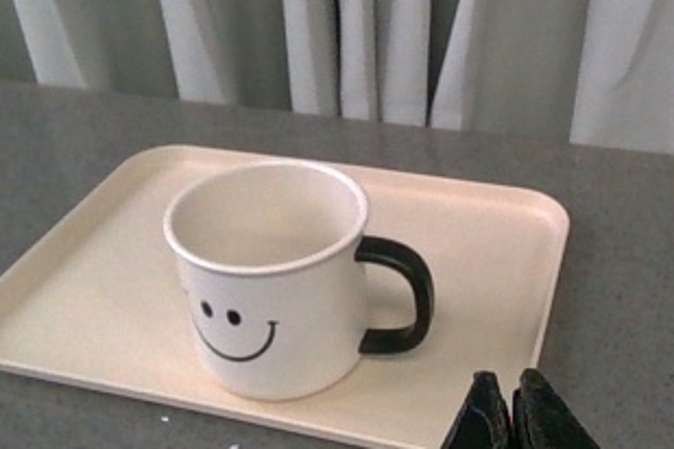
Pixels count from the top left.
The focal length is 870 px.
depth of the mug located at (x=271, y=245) 18.1 in
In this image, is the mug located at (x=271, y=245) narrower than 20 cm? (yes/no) Yes
